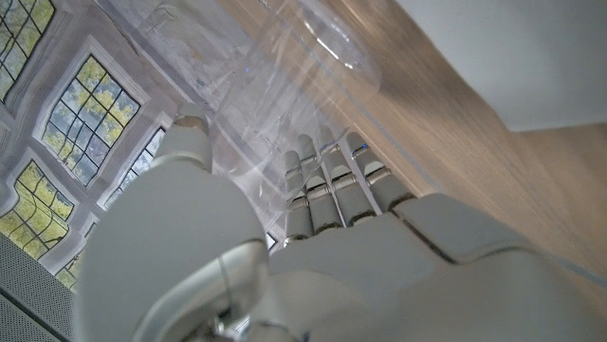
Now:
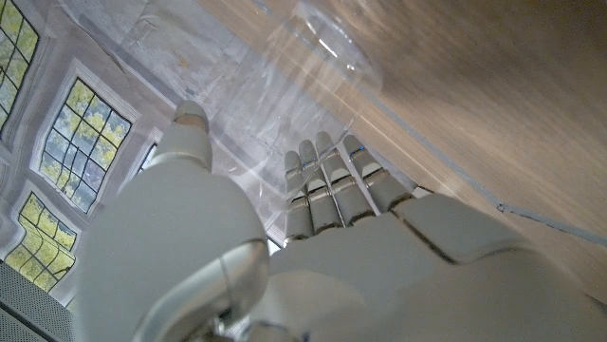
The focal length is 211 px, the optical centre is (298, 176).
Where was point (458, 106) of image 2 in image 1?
[428, 133]
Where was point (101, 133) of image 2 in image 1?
[108, 110]
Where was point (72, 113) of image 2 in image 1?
[81, 88]
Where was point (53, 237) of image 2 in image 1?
[49, 206]
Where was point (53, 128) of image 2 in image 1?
[60, 100]
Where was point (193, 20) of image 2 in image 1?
[209, 16]
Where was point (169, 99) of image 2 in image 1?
[179, 87]
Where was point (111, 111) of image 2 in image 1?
[121, 91]
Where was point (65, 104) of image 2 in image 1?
[76, 79]
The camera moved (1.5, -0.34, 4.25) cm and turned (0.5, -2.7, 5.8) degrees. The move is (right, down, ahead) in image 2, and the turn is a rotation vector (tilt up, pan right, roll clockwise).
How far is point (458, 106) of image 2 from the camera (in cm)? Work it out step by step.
Same point in image 1: (428, 133)
Lens distortion: small, but non-square pixels can throw off triangulation
Depth ~ 13.2 cm
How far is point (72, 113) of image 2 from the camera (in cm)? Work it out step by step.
Same point in image 1: (81, 88)
Lens distortion: small, but non-square pixels can throw off triangulation
Depth ~ 51.1 cm
